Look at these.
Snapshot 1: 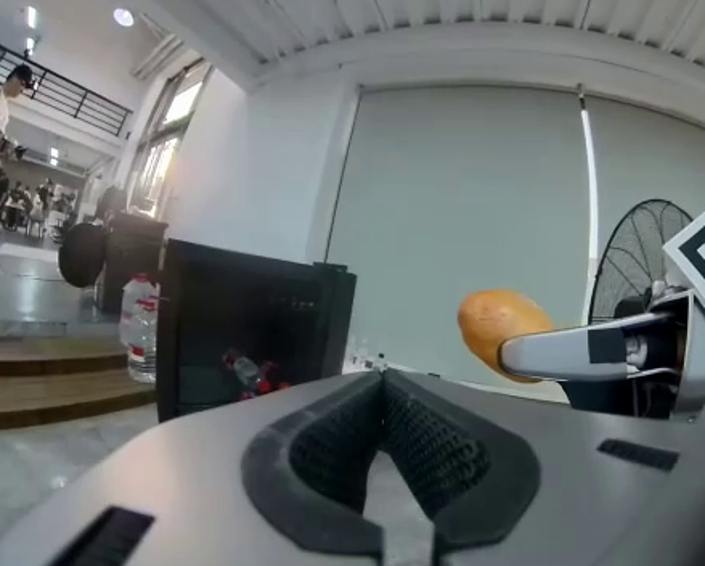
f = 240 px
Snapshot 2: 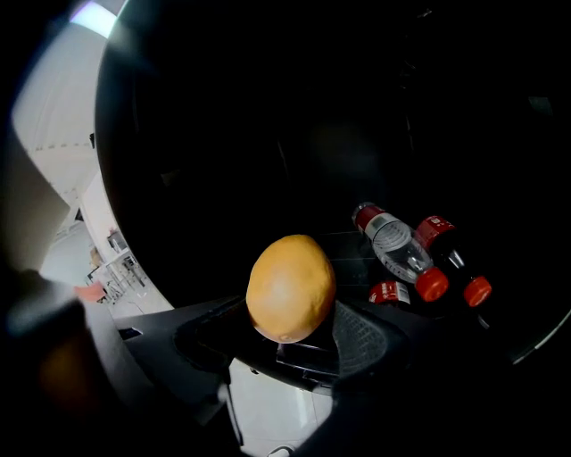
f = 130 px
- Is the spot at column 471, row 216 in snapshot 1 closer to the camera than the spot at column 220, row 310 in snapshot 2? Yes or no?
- no
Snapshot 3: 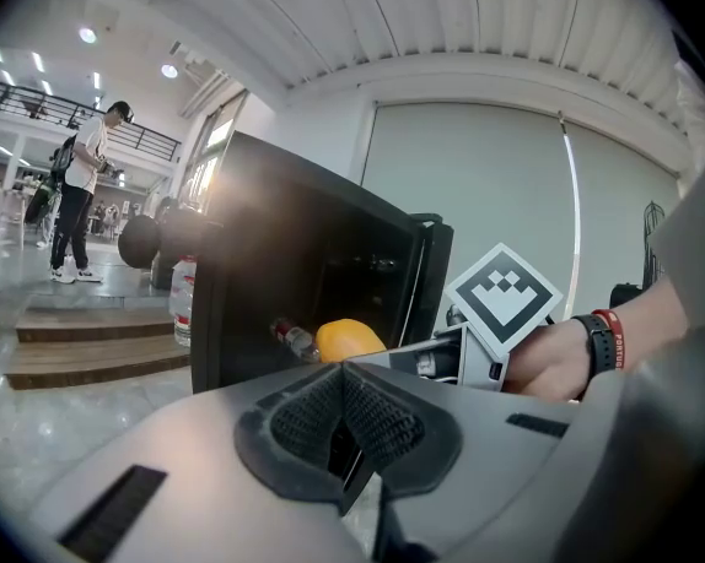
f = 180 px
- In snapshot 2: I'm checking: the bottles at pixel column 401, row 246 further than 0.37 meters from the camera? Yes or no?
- no
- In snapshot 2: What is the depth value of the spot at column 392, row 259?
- about 0.17 meters
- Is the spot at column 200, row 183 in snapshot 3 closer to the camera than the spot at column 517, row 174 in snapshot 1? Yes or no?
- no
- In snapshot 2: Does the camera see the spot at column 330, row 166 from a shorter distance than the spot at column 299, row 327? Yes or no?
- no
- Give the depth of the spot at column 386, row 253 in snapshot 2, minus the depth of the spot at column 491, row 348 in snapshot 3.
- 0.08 meters
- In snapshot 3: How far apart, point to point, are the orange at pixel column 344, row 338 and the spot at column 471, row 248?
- about 1.44 meters
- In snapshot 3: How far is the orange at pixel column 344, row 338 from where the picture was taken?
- about 0.19 meters
